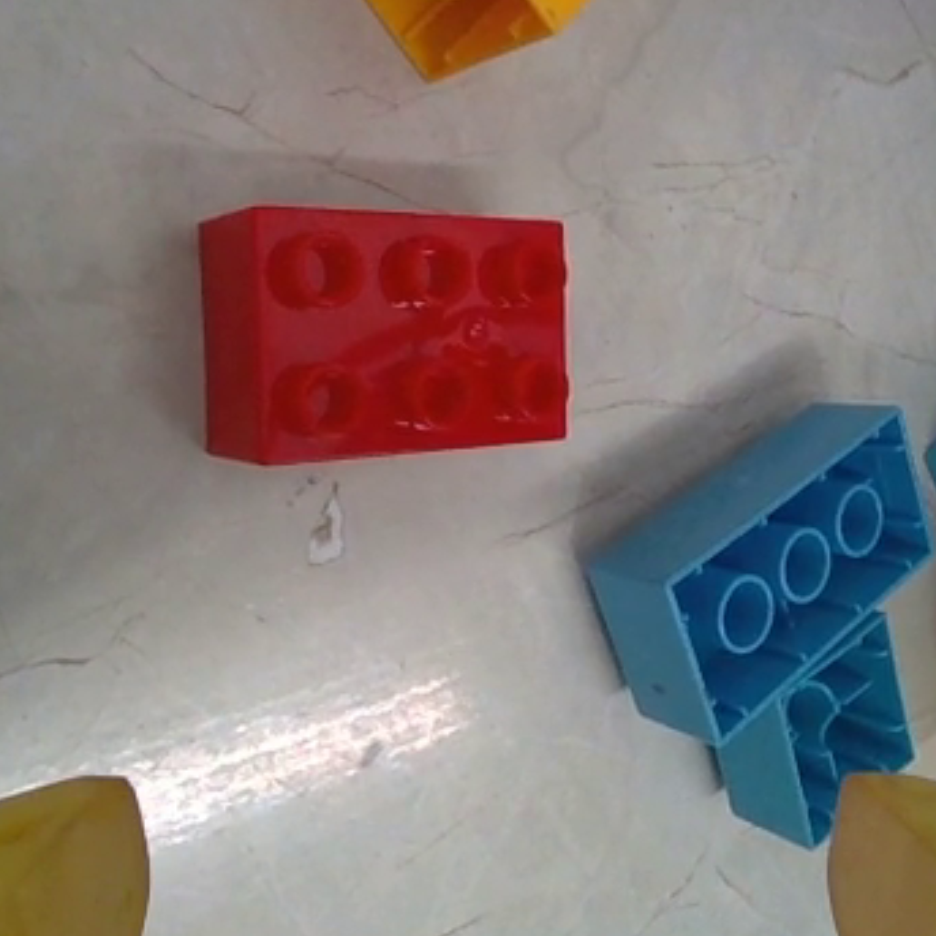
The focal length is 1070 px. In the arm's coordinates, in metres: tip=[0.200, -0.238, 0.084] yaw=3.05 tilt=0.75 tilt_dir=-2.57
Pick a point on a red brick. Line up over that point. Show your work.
Red brick: at (385, 333)
Spot straight below the gripper: (197, 679)
Gap right in the image: about 0.018 m
Gap up in the image: about 0.047 m
Image right, in the arm's axes = (cos(yaw), sin(yaw)) = (cos(3.05), sin(3.05)) = (-0.996, 0.091)
Image up, in the arm's axes = (-sin(yaw), cos(yaw)) = (-0.091, -0.996)
Move = gap right * image right + gap up * image up = 0.018 * (-0.996, 0.091) + 0.047 * (-0.091, -0.996) = (-0.022, -0.045) m
Target = tip + move = (0.200, -0.238) + (-0.022, -0.045) = (0.178, -0.283) m
Distance to move = sqrt((-0.022)^2 + (-0.045)^2) = 0.050 m
Already lined up (within 0.02 m)? 0.050 >= 0.02, so no
